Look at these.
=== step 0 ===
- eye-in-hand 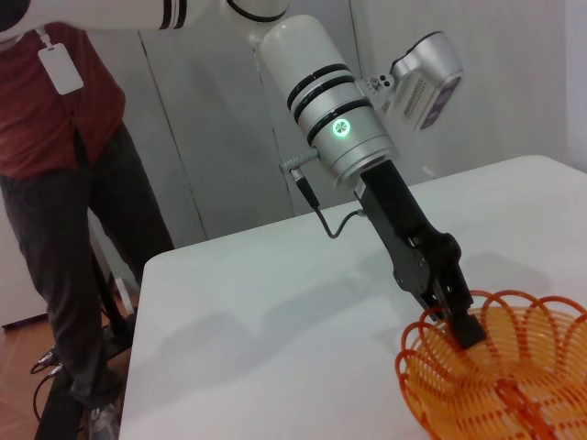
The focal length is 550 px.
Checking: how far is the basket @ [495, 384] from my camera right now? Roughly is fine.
402mm
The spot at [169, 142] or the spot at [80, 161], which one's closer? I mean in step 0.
The spot at [80, 161]
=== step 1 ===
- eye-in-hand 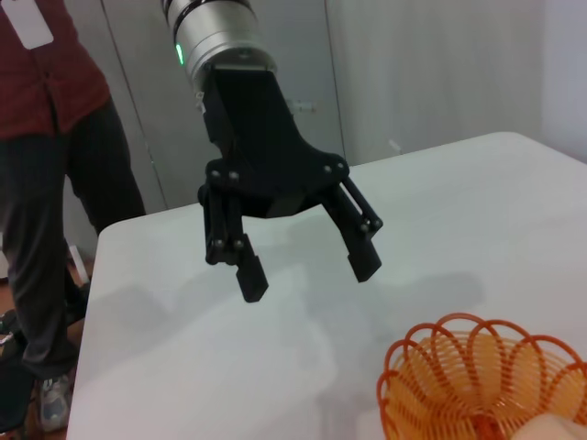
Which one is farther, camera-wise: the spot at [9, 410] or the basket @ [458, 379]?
The spot at [9, 410]
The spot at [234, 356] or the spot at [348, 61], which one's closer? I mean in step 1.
The spot at [234, 356]
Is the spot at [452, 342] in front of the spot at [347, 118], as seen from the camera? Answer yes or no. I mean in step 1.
Yes
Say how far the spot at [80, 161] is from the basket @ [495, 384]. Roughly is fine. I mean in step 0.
1072mm
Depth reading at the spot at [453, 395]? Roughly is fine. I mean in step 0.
401mm
